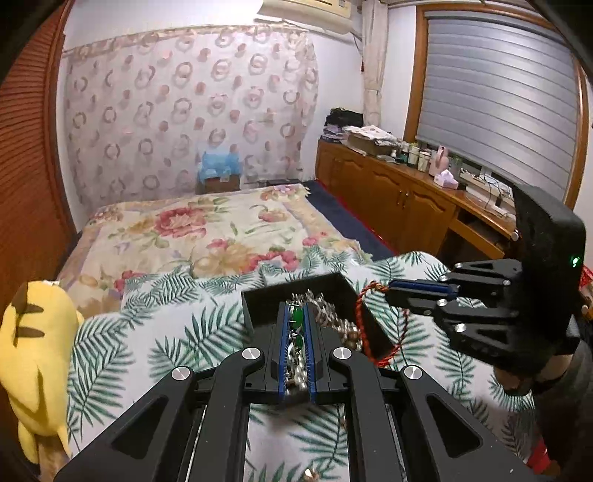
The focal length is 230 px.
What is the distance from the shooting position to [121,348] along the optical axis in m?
0.21

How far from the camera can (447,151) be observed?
4.012 ft

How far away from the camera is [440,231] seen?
117.0cm

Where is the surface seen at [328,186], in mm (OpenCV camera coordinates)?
(311, -637, 2130)

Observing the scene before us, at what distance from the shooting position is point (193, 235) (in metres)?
0.91

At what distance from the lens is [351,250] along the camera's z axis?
34.97 inches

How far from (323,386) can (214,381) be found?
37mm

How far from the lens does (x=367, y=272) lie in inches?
14.64

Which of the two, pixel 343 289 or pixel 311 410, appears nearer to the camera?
pixel 311 410

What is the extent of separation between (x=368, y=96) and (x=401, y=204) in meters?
1.14

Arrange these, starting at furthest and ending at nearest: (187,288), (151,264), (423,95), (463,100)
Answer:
1. (423,95)
2. (463,100)
3. (151,264)
4. (187,288)

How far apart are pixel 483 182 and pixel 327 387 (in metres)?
1.76

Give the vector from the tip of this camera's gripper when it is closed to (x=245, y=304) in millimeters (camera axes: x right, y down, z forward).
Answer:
(-54, 21, 104)

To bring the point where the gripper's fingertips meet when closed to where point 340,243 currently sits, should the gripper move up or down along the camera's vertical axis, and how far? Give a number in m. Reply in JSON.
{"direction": "up", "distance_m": 0.070}

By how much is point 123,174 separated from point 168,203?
2.873ft

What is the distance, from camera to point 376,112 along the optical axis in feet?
5.65

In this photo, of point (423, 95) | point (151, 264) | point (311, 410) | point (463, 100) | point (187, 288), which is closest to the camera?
point (311, 410)

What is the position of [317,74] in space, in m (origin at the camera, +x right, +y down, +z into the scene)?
(0.196, -1.651, 1.644)

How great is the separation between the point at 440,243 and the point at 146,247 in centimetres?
154.4

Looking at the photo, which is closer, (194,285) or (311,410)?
(311,410)

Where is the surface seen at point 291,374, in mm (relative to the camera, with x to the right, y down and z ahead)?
(-3, 103, 174)

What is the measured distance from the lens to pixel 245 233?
0.97 m

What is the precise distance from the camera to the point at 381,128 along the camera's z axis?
1818 millimetres

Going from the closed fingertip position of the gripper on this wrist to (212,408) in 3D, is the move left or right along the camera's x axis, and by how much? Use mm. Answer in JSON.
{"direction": "left", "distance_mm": 24}

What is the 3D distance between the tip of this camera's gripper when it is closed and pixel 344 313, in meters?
0.17

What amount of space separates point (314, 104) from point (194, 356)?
2.22 m
